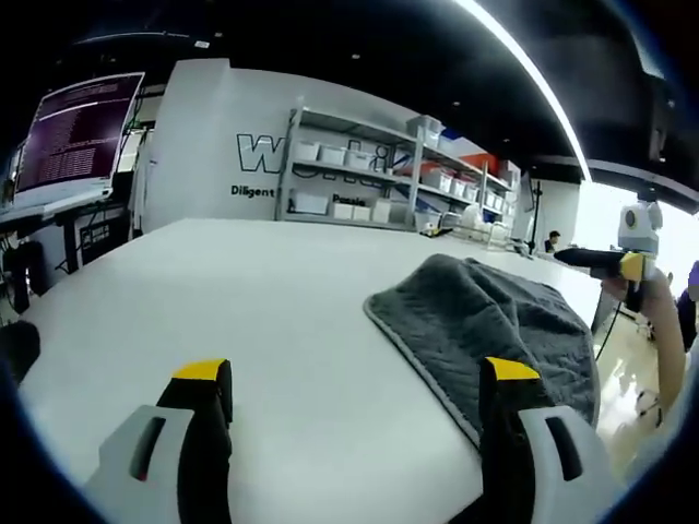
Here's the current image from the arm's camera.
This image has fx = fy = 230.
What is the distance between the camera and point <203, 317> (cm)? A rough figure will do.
20 cm
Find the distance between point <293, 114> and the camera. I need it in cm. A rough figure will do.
234 cm
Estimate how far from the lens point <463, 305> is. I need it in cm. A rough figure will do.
24 cm
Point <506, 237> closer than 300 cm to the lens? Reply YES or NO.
YES
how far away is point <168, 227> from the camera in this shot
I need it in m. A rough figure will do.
0.65 m
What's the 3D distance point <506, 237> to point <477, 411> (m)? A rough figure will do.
1.48 m
